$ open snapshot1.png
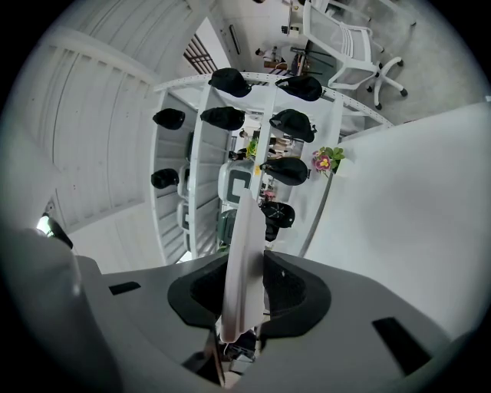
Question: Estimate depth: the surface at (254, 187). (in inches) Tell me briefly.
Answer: The surface at (254, 187) is at a depth of 27.1 in.

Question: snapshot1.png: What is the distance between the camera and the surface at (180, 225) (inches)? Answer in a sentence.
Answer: The picture puts the surface at (180, 225) at a depth of 39.2 in.

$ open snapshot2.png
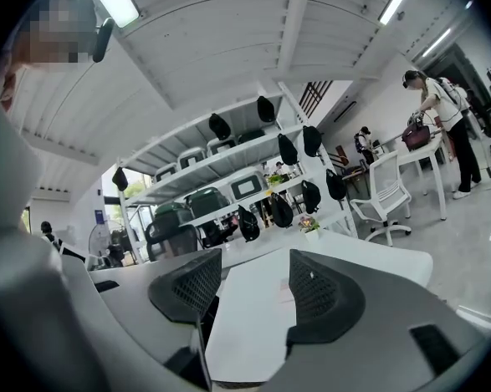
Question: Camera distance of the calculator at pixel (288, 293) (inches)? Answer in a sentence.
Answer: Measured from the camera, the calculator at pixel (288, 293) is 14.2 in away.

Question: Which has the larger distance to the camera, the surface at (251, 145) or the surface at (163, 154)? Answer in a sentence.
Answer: Of the two, the surface at (251, 145) and the surface at (163, 154), the farther is the surface at (163, 154).

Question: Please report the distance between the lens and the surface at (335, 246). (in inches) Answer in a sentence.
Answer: Measured from the camera, the surface at (335, 246) is 19.0 in away.

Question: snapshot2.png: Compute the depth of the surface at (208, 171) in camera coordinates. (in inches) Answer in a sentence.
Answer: The camera sees the surface at (208, 171) at a depth of 48.3 in.

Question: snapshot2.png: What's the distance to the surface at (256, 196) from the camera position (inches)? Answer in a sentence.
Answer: Along the camera's viewing axis, the surface at (256, 196) is 37.2 in out.

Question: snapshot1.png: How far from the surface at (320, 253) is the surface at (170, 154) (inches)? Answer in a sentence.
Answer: In the real scene, the surface at (170, 154) and the surface at (320, 253) are separated by 52.3 in, point to point.

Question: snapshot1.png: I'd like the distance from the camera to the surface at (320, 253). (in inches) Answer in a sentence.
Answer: The estimated depth of the surface at (320, 253) from the camera is 16.9 in.

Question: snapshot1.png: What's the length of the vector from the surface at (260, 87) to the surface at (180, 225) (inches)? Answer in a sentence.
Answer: The surface at (260, 87) and the surface at (180, 225) are 60.8 in apart.

